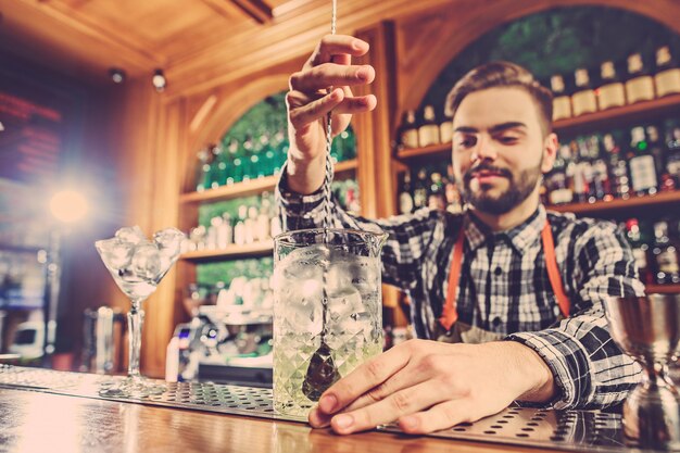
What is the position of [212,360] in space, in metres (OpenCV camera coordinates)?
(-0.68, 0.71, 2.68)

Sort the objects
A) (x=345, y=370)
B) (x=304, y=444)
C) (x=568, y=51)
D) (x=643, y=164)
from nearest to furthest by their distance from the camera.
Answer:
(x=304, y=444) < (x=345, y=370) < (x=643, y=164) < (x=568, y=51)

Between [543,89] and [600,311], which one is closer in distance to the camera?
[600,311]

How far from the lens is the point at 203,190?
134 inches

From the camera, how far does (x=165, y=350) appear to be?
327cm

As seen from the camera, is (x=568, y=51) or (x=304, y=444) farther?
(x=568, y=51)

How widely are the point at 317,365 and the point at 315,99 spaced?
48 cm

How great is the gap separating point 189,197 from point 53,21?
4.39 feet

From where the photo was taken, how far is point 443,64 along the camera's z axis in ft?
8.85

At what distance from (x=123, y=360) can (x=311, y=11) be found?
8.12ft

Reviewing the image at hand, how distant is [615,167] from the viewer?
2232mm

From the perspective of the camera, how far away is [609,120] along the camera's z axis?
2.25 metres

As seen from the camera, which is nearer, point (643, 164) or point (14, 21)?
point (643, 164)

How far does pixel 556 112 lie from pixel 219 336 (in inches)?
83.6

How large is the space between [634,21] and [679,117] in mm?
536

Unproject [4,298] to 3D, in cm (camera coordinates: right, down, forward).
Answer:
(-226, 48, 339)

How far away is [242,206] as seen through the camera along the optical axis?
132 inches

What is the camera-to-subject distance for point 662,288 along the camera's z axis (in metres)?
2.03

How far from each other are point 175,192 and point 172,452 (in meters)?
3.22

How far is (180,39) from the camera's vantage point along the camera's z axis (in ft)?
11.1

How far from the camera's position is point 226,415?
0.64m

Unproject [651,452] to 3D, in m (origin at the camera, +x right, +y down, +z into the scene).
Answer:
(0.26, 0.19, 0.43)

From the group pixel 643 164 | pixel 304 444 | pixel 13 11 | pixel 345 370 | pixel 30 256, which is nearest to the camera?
pixel 304 444
